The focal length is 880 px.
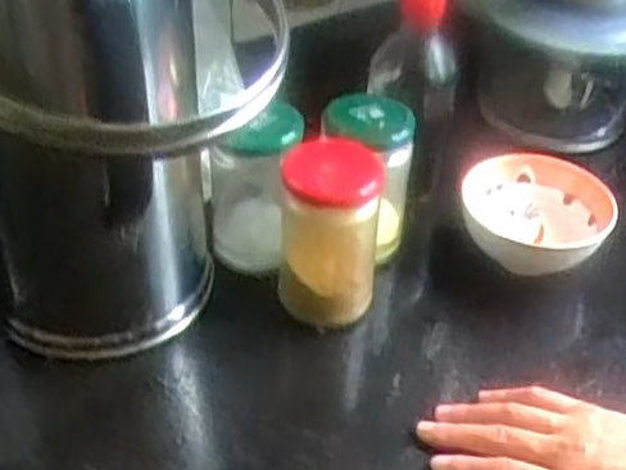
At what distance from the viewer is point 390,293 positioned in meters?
0.663

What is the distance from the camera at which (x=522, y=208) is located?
70.8cm

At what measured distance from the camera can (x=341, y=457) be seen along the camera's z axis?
1.766 feet

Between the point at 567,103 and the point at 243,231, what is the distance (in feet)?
1.148

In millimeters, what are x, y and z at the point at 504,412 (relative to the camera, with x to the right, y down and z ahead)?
(117, 108, 536)

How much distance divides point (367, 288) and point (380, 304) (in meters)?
0.027

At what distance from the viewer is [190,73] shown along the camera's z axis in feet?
1.783

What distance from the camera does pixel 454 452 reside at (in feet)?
1.744

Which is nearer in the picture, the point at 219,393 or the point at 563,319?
the point at 219,393

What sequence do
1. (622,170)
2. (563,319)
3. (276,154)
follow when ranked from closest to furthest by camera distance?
(276,154) → (563,319) → (622,170)

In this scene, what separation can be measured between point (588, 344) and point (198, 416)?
27.5 cm

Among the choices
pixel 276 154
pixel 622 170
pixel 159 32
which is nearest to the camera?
pixel 159 32

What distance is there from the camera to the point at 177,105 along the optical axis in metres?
0.544

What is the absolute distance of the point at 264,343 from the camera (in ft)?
1.983

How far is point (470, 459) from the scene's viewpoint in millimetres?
523

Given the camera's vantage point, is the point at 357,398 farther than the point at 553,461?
Yes

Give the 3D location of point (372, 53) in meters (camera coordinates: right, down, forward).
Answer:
(0.049, -0.149, 0.720)

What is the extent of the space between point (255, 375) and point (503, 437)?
0.550 feet

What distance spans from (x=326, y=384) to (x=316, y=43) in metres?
0.318

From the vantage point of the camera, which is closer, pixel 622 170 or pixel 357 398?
pixel 357 398

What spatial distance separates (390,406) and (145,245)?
0.619ft

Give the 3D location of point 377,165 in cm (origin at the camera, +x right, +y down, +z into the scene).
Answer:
(4.3, -4.6, 57.7)

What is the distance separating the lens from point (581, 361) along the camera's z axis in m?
0.604
